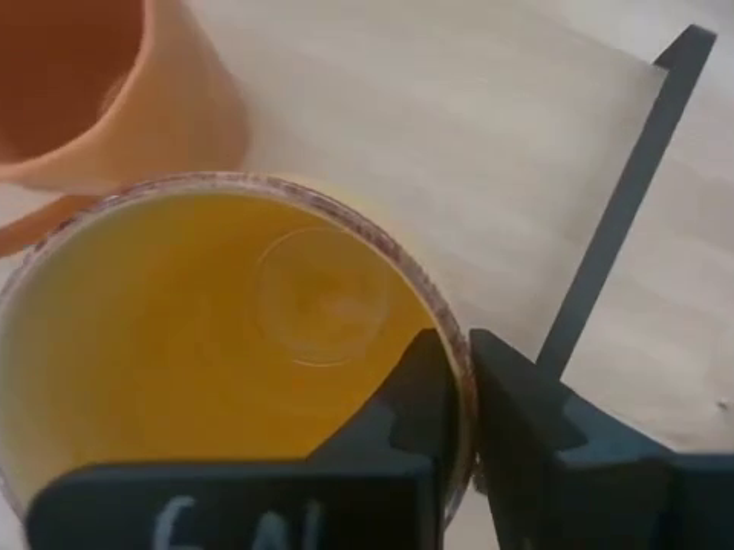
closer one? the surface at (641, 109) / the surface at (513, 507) The surface at (513, 507)
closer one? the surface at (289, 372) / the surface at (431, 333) The surface at (431, 333)
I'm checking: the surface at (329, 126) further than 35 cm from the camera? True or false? False
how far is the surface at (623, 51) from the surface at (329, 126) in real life Approx. 13.8 cm
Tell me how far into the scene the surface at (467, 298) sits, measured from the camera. Approx. 21.8 cm
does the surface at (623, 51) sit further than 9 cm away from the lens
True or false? True
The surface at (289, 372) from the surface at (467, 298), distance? Approx. 9.5 cm
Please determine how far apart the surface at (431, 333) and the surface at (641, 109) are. Approx. 17.9 cm
